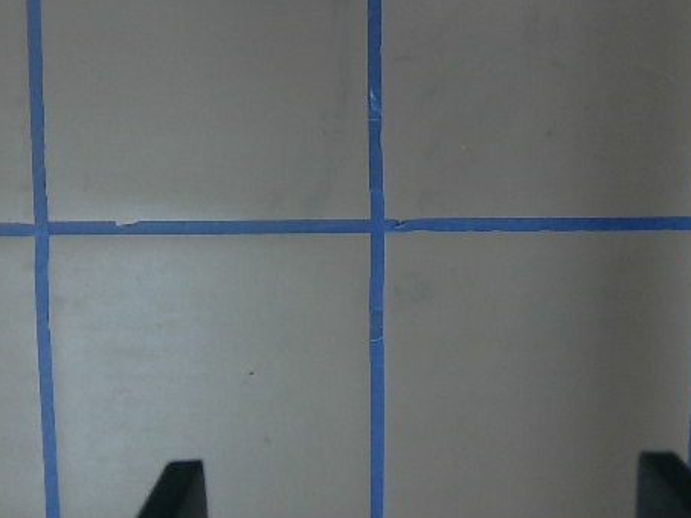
How far from the camera would you say point (289, 335) is?
[a] 25 cm
[b] 52 cm
[b] 52 cm

Tell me the distance from the camera to point (568, 482).
[a] 105 cm
[b] 52 cm
[c] 26 cm
[b] 52 cm

How far does point (17, 268) lie from the point of view of this shot?
[a] 15 cm
[b] 28 cm
[c] 52 cm
[c] 52 cm

Please give distance of point (289, 335) from point (568, 482).
[a] 23 cm
[b] 16 cm
[a] 23 cm

Tell me how far into the scene point (475, 342) sits, measured from the camera.
[a] 51 cm
[b] 103 cm
[a] 51 cm

In this picture, how far from the camera is point (588, 171)?
[a] 49 cm
[b] 31 cm
[c] 20 cm
[d] 12 cm
[a] 49 cm

